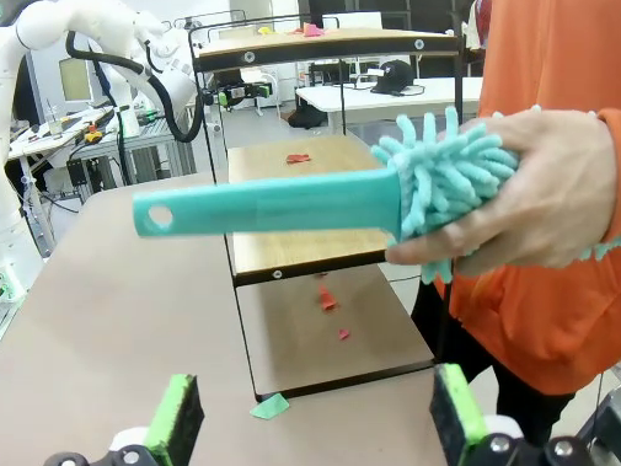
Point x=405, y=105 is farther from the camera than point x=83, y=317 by 900 mm.
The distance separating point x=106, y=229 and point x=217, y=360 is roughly 567 mm.
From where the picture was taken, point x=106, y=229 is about 936 mm away.
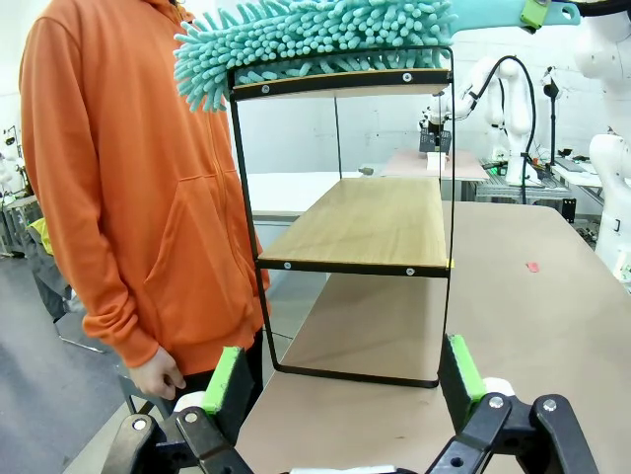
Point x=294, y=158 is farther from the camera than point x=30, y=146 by 2582 mm.
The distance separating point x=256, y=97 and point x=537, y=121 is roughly 3186 mm.
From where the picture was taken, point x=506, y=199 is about 1861 mm away.
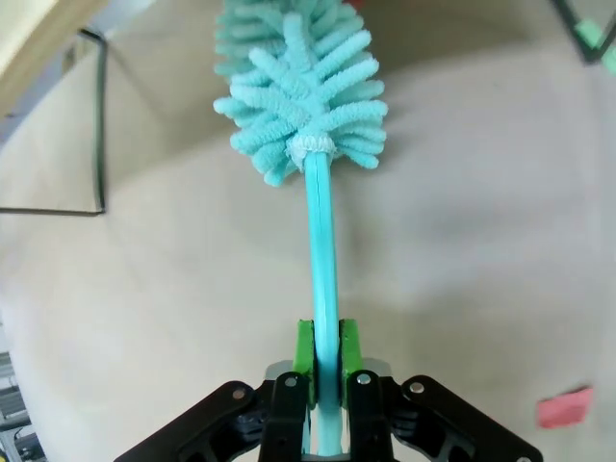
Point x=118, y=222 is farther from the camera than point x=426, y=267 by 129 mm.
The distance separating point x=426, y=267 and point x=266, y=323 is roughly 113 mm.
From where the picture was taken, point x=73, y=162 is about 357 mm away.
